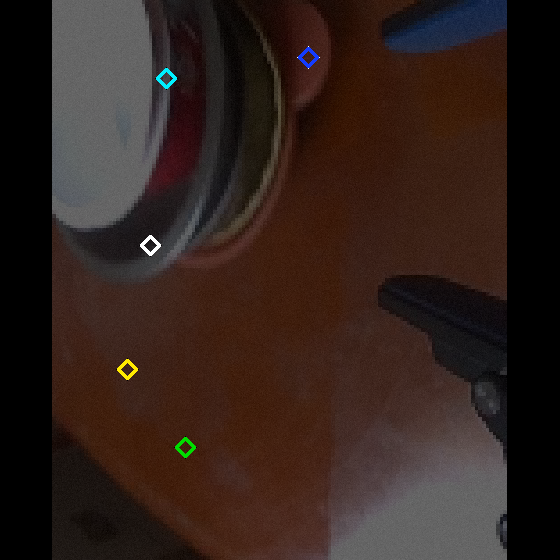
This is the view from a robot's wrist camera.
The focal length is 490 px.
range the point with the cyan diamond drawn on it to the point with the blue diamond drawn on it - 6 cm
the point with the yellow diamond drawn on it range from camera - 33 cm
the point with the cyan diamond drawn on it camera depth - 15 cm
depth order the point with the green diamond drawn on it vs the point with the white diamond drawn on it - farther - The point with the green diamond drawn on it
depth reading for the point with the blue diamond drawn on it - 17 cm
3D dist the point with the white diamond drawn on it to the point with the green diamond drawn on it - 17 cm
